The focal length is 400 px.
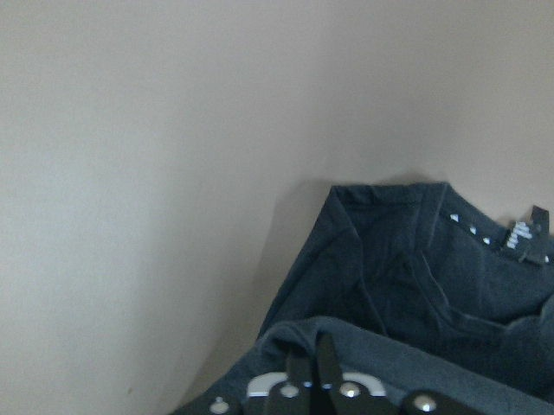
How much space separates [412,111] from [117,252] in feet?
0.893

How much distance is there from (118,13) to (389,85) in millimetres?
226

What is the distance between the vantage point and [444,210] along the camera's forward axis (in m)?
0.363

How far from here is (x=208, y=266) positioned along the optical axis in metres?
0.314

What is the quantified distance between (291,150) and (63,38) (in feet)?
0.610

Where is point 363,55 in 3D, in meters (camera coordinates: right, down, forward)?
(0.073, -0.132, 0.345)

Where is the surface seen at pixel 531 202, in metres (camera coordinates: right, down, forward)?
(0.245, -0.007, 0.387)

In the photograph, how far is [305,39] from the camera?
1.089 feet

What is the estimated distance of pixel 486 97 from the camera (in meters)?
0.378

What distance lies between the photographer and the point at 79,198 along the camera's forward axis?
29.2 cm

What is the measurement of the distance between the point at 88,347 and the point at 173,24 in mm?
250

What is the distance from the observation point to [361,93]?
1.131ft

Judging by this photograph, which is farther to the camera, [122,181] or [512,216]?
[512,216]

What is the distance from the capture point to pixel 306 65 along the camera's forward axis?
0.333m

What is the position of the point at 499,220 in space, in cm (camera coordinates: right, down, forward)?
(21.2, 1.0, 38.5)

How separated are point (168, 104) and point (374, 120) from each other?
0.172 m

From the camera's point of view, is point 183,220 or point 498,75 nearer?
point 183,220

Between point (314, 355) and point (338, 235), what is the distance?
19.1 centimetres

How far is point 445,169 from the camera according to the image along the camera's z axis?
364 mm

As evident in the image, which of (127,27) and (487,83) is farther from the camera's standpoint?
(487,83)

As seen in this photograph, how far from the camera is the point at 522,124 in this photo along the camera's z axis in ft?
1.279

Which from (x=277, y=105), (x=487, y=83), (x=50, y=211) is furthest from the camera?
(x=487, y=83)

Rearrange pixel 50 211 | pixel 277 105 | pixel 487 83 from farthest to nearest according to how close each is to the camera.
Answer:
pixel 487 83 → pixel 277 105 → pixel 50 211
